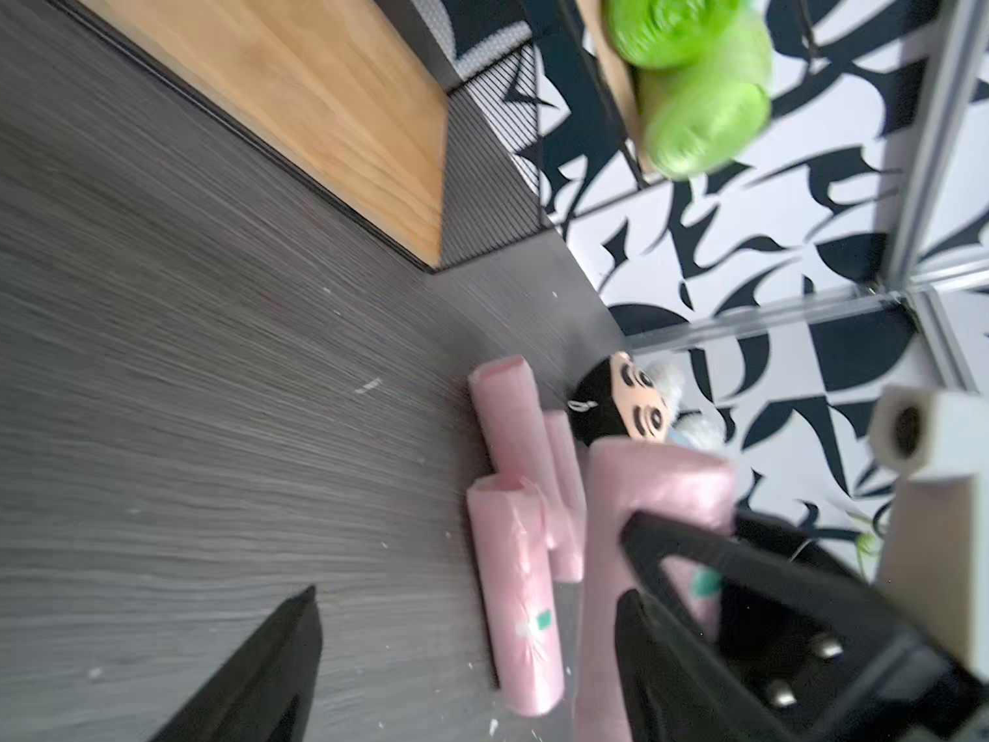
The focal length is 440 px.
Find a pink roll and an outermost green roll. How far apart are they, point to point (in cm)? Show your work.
Pink roll: pixel (502, 500), depth ~ 29.3 cm
Outermost green roll: pixel (706, 101), depth ~ 17.8 cm
Gap in the image plane ~ 19.6 cm
Depth gap = 29.3 - 17.8 = 11.5 cm
Total distance = sqrt(gap in the image plane**2 + depth gap**2) = sqrt(19.6**2 + 11.5**2) = 22.7 cm
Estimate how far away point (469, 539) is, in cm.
31.8
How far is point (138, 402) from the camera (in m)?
0.16
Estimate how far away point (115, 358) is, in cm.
15.7
